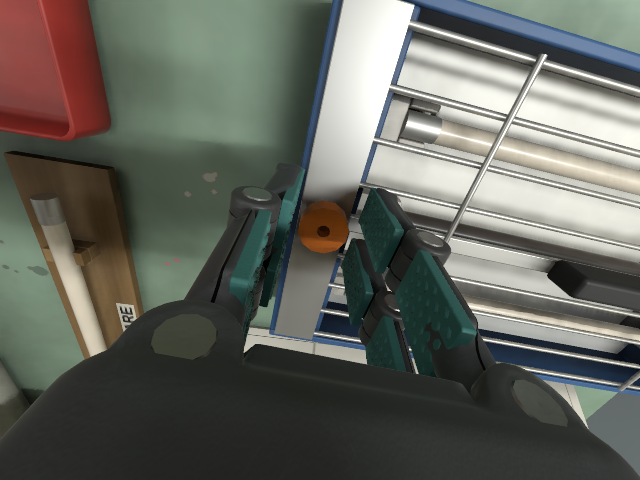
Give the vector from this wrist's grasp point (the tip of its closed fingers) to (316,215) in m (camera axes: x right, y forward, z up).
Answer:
(-0.004, 0.004, 0.011)

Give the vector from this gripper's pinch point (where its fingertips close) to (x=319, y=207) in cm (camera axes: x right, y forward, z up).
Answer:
(-0.3, 0.3, 1.5)

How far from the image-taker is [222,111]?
180mm

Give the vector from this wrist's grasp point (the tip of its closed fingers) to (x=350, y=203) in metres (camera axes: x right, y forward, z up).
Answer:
(0.014, 0.018, 0.019)

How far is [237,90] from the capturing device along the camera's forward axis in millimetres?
174

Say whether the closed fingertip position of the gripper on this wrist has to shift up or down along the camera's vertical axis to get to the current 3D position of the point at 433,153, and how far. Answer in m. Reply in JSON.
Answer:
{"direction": "up", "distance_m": 0.042}

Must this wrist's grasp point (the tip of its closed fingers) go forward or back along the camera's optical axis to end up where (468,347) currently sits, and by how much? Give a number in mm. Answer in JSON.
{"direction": "back", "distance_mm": 70}

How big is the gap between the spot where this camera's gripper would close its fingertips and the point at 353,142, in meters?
0.049

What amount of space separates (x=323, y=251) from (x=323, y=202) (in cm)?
2.6

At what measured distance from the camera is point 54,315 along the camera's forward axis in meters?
0.273

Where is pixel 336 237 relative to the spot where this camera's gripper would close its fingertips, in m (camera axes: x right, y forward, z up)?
(0.006, 0.010, 0.000)

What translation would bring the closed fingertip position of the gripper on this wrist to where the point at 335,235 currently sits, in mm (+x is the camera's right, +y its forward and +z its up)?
(6, 9, 1)

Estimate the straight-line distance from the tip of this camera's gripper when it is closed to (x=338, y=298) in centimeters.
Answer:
12.4

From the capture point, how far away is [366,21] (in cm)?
10.9

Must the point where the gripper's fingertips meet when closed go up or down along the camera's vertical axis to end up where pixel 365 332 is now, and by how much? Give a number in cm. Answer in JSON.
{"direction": "down", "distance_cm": 3.9}

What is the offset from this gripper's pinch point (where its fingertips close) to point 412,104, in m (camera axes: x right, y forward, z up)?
(0.046, 0.012, 0.070)

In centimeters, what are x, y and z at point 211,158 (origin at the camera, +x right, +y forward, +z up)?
(-7.8, 19.5, 5.9)

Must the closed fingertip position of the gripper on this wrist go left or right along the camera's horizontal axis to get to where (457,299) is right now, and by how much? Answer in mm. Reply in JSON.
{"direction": "right", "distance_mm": 32}

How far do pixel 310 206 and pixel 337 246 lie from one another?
0.082 feet

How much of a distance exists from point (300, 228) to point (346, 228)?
0.92 inches
